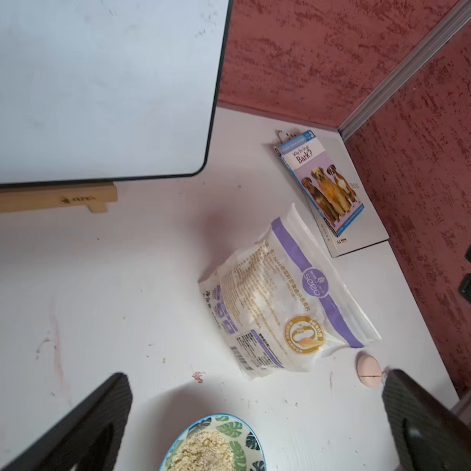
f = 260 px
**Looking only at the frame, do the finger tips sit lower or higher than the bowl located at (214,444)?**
Higher.

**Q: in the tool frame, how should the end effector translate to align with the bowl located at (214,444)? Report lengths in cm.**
4.9 cm left / 25.1 cm down.

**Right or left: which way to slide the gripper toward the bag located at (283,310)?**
Right.

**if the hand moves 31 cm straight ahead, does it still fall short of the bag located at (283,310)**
No.

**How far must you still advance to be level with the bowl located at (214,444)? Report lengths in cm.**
Roughly 10.6 cm.

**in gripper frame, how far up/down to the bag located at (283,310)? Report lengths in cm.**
11.1 cm down.

